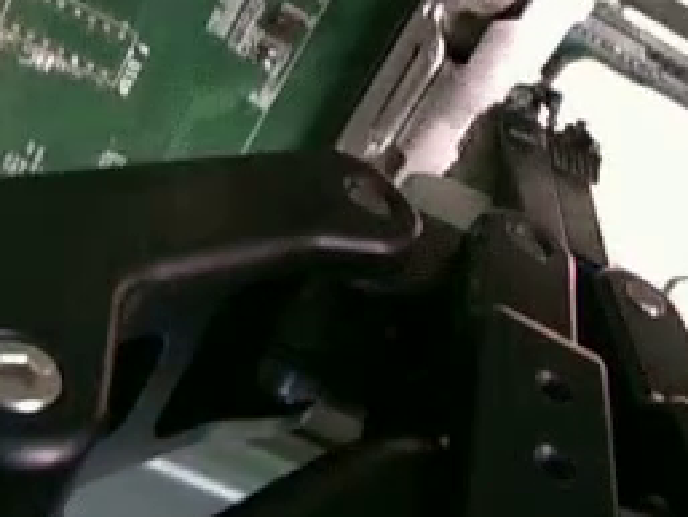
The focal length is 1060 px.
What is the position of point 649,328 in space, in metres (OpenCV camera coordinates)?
(0.036, 0.008, 0.121)

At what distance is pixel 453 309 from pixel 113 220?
0.117 ft

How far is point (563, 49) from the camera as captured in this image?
0.16 metres

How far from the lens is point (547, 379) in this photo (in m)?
0.09

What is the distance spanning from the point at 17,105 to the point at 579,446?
0.13m

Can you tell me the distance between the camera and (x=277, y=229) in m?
0.10

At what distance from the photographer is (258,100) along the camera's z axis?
177mm

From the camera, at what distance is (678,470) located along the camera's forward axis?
0.09m

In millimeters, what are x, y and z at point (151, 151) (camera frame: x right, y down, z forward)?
(-32, -18, 184)

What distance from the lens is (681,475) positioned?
0.306ft

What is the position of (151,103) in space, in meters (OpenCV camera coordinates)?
(-0.032, -0.026, 0.179)

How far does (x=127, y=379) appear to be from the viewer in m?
0.10

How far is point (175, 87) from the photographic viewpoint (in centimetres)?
17.7

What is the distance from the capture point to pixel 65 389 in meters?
0.07

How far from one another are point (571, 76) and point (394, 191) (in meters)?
0.06
